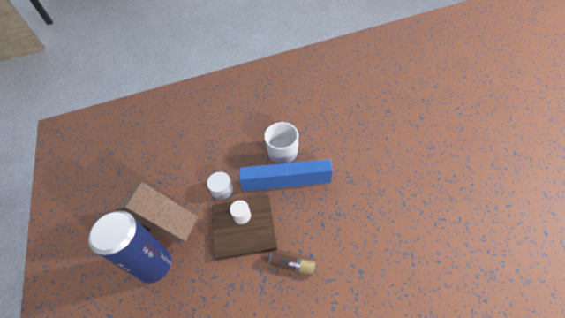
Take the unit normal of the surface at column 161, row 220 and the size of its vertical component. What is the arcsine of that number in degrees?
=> 40°
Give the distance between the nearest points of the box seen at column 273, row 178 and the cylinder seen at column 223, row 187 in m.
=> 0.018m
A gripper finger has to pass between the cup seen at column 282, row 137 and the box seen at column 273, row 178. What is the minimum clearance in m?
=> 0.024m
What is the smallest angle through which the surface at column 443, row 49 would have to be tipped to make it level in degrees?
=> 0°
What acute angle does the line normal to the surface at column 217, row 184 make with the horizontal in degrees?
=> 90°
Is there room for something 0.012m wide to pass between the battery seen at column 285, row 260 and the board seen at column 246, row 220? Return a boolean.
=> False
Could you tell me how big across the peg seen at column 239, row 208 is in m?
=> 0.027m
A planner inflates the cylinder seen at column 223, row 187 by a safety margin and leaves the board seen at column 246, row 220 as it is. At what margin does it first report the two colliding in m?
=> 0.012m
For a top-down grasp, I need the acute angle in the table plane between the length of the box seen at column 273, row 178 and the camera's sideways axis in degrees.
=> 4°
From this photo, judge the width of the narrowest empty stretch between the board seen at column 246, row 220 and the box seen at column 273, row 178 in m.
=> 0.017m
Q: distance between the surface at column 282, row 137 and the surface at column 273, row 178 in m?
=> 0.103m
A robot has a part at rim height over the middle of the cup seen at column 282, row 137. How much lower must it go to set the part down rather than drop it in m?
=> 0.040m
